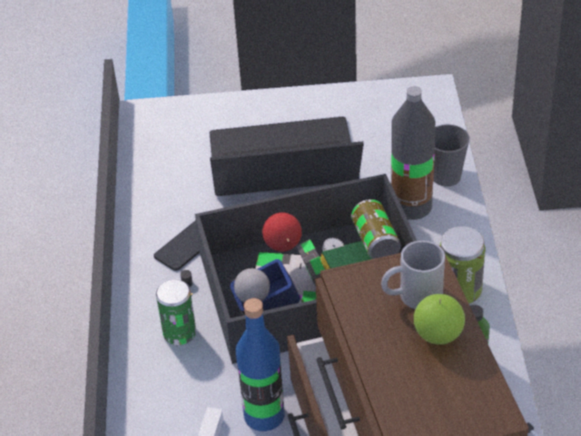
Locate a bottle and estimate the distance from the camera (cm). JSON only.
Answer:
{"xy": [260, 372], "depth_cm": 226.1}

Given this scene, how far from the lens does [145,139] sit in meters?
2.97

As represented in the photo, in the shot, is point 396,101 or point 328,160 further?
point 396,101

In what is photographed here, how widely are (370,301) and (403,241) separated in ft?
1.35

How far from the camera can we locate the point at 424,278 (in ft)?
7.07

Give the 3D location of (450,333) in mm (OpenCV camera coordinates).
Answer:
(258, 186, 2109)

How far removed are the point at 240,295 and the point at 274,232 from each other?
6.05 inches

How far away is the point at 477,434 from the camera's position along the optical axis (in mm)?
2021

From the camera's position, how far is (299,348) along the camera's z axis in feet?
7.79

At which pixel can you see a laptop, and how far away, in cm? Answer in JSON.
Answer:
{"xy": [283, 162], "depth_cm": 269.2}

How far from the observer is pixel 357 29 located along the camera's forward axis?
4576mm

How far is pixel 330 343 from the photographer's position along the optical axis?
2265mm

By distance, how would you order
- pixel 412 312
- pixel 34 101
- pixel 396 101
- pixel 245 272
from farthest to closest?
pixel 34 101, pixel 396 101, pixel 245 272, pixel 412 312

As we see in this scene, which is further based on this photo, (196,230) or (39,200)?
(39,200)

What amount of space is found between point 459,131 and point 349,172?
251 mm

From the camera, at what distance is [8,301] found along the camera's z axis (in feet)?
12.25

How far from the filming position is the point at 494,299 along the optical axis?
258.0cm

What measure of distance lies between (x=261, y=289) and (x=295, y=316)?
8.1cm

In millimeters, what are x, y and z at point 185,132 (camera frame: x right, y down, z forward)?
(-239, -195, 2986)
